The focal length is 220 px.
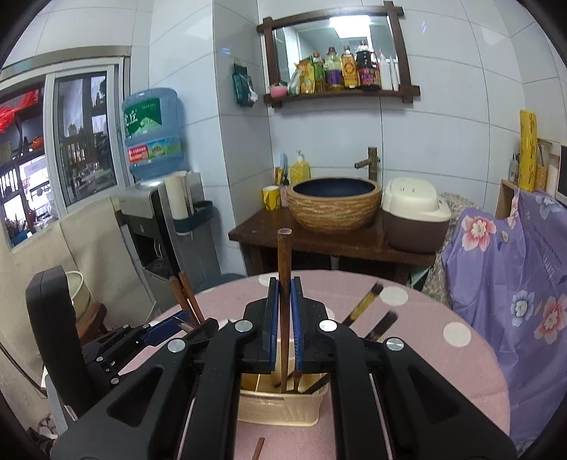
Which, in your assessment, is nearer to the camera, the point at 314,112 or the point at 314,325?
the point at 314,325

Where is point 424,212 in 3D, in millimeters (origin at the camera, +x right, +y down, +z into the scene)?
(392, -45, 518)

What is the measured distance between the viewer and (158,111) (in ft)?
2.189

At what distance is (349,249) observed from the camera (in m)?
0.689

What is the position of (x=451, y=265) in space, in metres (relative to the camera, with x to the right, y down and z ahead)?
(0.518, 0.116, 0.523)

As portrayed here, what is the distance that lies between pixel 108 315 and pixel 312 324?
1.189 metres

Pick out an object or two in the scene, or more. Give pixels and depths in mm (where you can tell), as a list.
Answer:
- brown wooden chopstick (283, 255): 115 mm
- loose brown stick (258, 448)

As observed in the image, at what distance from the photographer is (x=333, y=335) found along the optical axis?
0.238ft

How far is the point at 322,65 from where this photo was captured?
796mm

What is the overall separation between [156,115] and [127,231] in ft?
1.924

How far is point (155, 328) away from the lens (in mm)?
161

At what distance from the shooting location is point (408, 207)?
0.538m

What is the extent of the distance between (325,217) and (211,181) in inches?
20.62

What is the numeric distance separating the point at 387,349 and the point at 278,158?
1181 mm

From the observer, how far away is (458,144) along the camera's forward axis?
0.733 metres

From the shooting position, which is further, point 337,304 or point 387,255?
point 387,255

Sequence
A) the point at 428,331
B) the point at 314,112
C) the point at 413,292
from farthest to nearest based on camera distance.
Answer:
the point at 314,112 > the point at 413,292 > the point at 428,331

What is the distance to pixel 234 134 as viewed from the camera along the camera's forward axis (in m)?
0.862
